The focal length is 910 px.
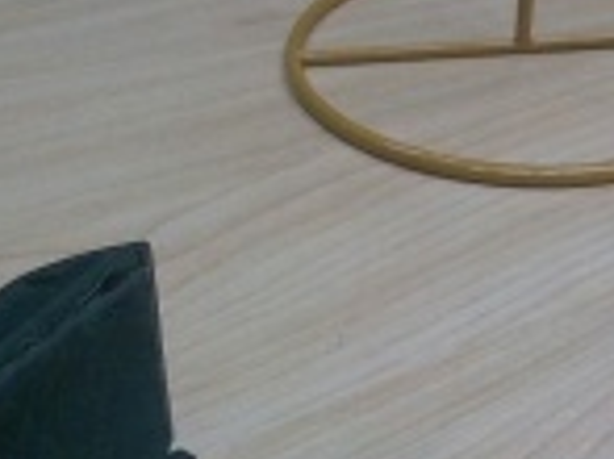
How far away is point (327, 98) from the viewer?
293mm

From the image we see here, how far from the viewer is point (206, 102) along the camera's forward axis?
0.297m

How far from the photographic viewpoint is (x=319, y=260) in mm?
230

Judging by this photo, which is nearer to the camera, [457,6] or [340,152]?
[340,152]

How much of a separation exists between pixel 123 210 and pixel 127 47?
9.6 centimetres

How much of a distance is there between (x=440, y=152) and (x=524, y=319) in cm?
7.3

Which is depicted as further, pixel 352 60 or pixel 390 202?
pixel 352 60

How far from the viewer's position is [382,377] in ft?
0.642

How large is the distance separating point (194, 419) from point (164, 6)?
0.205 metres

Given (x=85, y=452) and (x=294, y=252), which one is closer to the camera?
(x=85, y=452)

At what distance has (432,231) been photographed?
0.768 feet

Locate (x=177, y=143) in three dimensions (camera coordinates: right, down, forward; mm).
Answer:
(-36, -25, 279)

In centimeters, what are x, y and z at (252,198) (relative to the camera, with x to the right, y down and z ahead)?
(-1.3, -0.8, 25.4)

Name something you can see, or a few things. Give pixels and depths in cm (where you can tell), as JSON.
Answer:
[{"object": "wooden tabletop", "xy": [248, 173], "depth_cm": 26.4}, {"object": "gold wire stand", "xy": [524, 68]}]

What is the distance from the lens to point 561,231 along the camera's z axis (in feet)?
0.750

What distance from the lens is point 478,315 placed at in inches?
8.18

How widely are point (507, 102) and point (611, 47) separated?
0.054m

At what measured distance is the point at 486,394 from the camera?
0.188 meters
